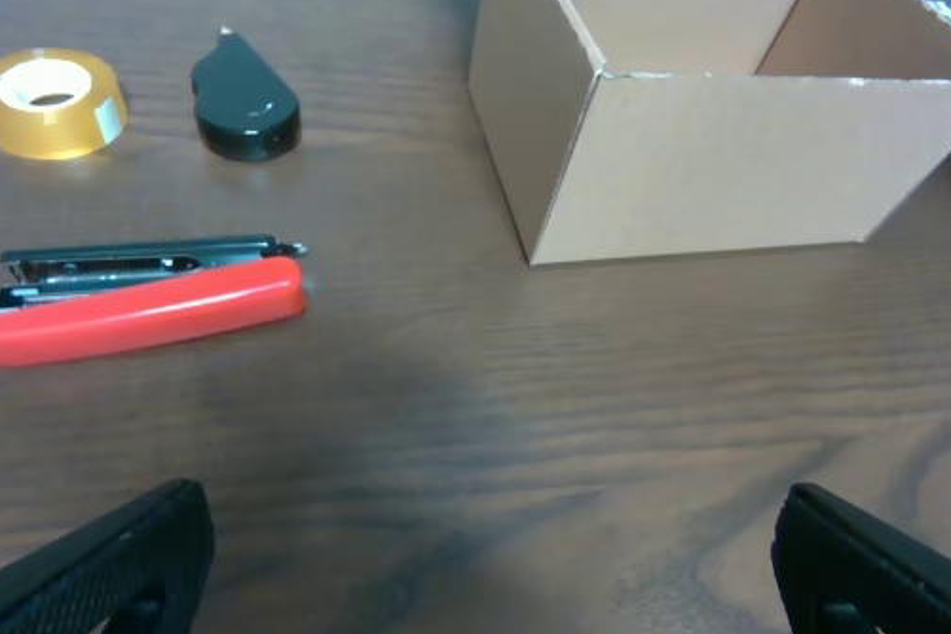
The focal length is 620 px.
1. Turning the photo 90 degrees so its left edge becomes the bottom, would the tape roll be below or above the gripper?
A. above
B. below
B. below
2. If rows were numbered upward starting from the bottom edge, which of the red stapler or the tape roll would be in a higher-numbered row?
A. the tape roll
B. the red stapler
A. the tape roll
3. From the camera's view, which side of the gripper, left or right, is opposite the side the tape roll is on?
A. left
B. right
B. right
